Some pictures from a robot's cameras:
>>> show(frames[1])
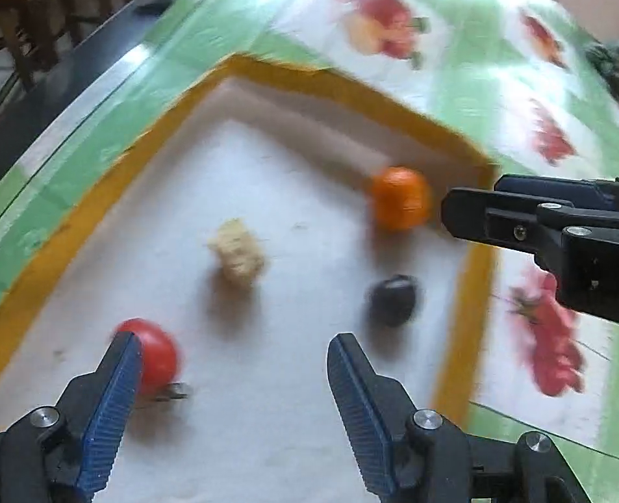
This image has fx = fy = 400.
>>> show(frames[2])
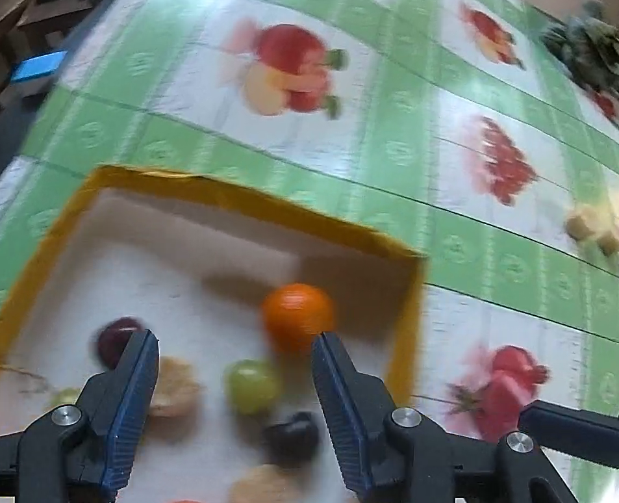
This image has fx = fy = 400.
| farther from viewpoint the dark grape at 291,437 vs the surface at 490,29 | the surface at 490,29 |
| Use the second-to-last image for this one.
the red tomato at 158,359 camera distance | 154 millimeters |
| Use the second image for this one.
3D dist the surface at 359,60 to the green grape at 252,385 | 260 millimeters |
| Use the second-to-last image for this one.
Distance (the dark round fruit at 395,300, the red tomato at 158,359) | 115 millimeters |
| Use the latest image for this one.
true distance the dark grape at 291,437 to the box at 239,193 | 119 millimeters |
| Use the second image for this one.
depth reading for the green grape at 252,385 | 176 millimeters |
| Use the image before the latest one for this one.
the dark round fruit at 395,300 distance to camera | 196 millimeters |
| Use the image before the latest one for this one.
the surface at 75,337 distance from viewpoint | 168 millimeters |
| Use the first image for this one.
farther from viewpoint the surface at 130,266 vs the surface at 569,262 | the surface at 130,266 |
